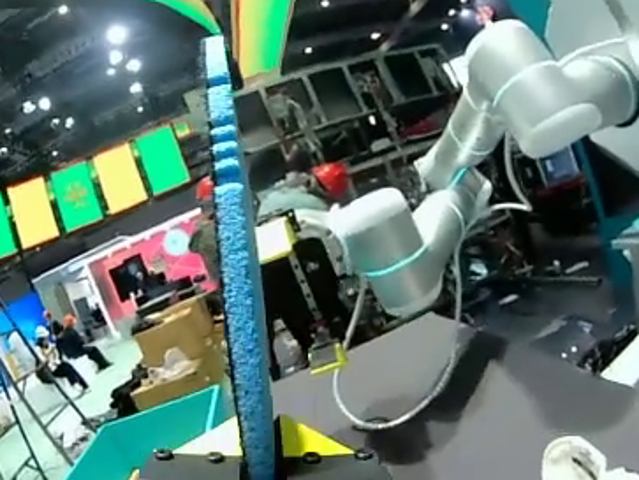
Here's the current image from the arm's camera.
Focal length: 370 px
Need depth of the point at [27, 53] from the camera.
About 11.4 ft.
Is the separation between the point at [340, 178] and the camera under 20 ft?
Yes.
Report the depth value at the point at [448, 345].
2.7 ft.
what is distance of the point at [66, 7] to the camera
The camera is 10.6 ft from the point at [66, 7].
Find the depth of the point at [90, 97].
Estimated at 16.9 ft.
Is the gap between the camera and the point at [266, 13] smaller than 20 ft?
Yes.
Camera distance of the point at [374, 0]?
Close to 18.7 ft.
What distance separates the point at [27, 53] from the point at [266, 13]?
Roughly 11.3 ft in a straight line.
